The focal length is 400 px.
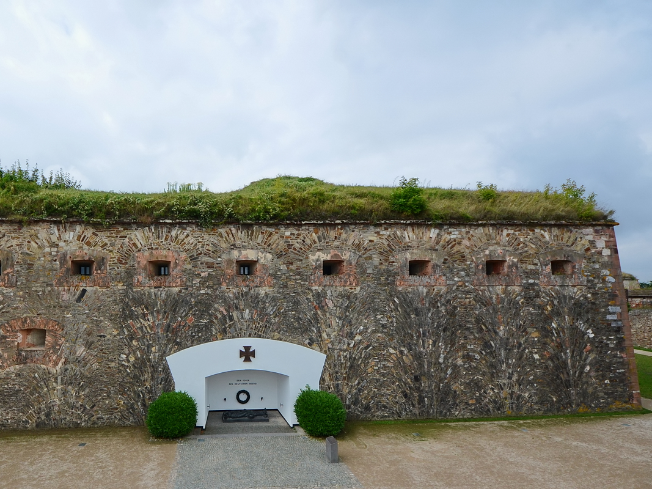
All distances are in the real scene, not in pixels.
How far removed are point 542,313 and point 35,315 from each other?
13368mm

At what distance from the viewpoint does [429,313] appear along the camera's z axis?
36.3ft

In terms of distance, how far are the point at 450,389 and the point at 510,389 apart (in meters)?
1.68

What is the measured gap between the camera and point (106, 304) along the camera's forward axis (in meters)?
10.4

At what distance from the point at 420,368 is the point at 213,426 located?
5.53 meters

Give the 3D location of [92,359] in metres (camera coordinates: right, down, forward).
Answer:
(-5.85, 2.89, 10.18)

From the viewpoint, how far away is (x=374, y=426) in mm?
10234

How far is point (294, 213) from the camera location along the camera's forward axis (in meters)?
11.2

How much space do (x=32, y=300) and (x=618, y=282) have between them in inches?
626

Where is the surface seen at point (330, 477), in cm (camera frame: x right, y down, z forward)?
(8, 429, 746)

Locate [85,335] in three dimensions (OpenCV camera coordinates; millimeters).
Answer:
(-6062, 2285, 10238)

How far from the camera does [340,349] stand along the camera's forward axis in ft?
35.2

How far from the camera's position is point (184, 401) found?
9461 mm

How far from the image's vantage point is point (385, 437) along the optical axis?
955 cm

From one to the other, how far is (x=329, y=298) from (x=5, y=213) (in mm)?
8632

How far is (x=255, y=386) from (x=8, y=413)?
19.3 ft

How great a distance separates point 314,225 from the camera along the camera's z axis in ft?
36.6

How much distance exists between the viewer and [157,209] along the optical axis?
1088 cm
